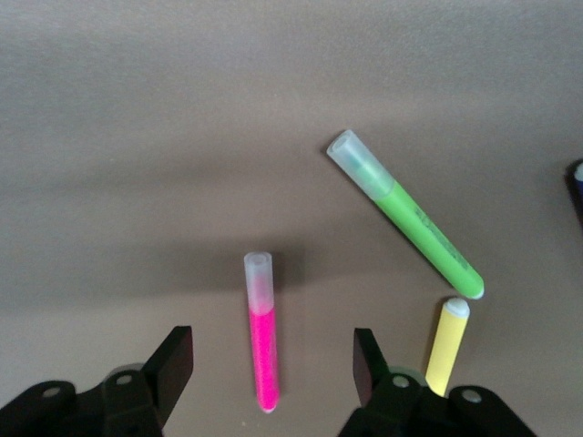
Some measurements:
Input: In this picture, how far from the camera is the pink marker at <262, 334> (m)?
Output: The pink marker at <262, 334> lies at roughly 0.226 metres from the camera.
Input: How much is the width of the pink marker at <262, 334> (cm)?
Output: To fit around the pink marker at <262, 334>, the fingers should spread 1.6 centimetres.
